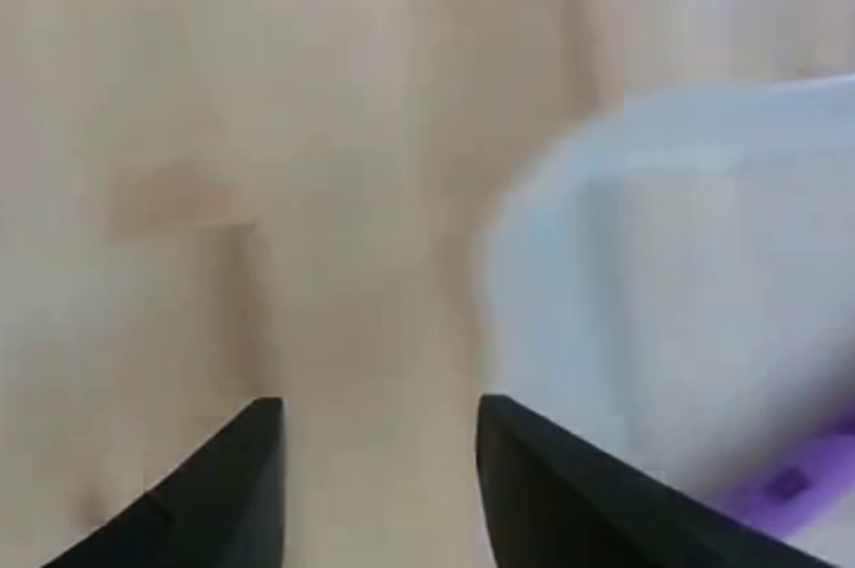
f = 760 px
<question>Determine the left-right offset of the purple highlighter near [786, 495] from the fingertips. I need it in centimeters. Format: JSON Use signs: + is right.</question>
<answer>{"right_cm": 11.4}</answer>
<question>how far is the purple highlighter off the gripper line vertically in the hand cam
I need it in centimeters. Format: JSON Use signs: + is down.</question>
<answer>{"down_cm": 6.2}</answer>
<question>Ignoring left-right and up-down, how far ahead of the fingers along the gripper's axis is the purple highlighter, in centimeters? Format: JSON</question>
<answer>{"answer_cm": 7.7}</answer>
